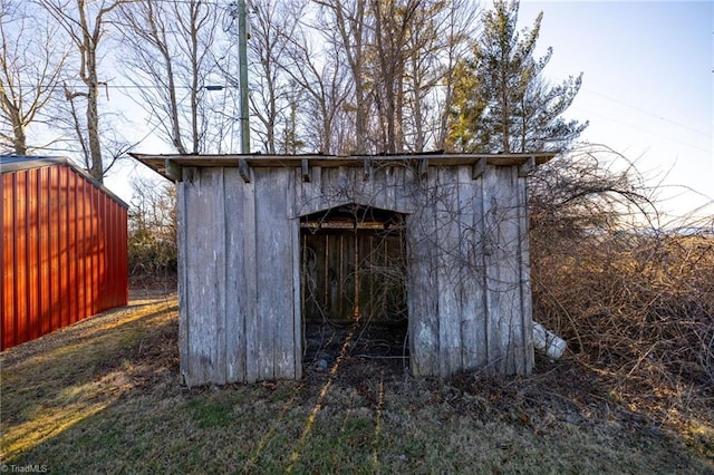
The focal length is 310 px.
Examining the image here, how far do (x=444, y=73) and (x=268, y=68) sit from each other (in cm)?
517

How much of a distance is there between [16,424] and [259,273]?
2.37 meters

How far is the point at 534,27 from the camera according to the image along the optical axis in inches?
355

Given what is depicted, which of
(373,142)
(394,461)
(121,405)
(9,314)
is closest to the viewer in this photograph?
(394,461)

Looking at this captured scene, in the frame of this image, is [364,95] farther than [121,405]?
Yes

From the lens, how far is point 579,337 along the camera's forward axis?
363 cm

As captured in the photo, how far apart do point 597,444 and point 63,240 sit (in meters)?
8.26

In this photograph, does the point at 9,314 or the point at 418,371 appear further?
the point at 9,314

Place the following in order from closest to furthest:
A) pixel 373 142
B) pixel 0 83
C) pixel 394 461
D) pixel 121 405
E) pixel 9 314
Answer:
1. pixel 394 461
2. pixel 121 405
3. pixel 9 314
4. pixel 373 142
5. pixel 0 83

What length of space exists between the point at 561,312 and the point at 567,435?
1.87 m

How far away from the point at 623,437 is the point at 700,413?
94 cm

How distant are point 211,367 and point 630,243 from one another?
4983 millimetres

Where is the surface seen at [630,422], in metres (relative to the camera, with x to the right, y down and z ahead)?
(2.25, 1.52, 2.53)

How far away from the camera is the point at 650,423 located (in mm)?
2514

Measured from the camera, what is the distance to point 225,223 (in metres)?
3.21

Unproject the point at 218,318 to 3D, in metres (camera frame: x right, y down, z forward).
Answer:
(-1.44, 0.84, 3.20)

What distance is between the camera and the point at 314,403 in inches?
113

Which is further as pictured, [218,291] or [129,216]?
[129,216]

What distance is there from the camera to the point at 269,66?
30.4ft

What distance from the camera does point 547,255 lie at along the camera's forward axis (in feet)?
12.9

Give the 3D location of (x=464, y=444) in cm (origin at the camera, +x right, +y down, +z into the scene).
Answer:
(79, 153, 227)

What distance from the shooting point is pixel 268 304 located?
127 inches

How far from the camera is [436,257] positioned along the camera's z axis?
324 cm
